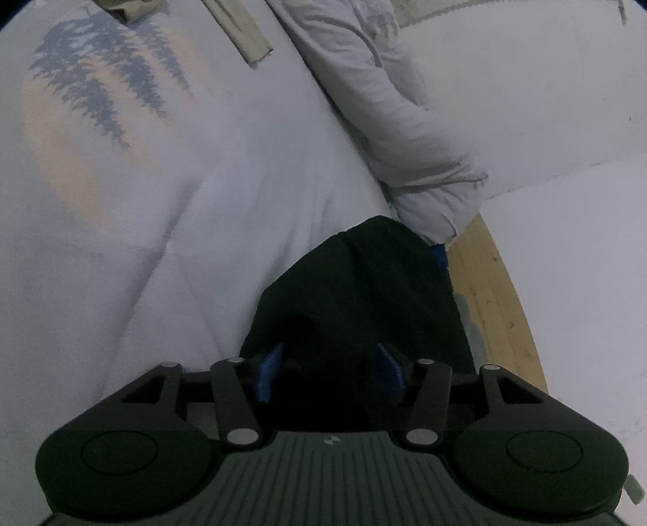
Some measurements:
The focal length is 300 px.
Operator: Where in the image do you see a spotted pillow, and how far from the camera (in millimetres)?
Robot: No spotted pillow in view, so I can't say.
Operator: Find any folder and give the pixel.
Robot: The camera can't see the folder from here.
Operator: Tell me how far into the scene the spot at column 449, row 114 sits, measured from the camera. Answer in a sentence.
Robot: Its depth is about 1157 mm.
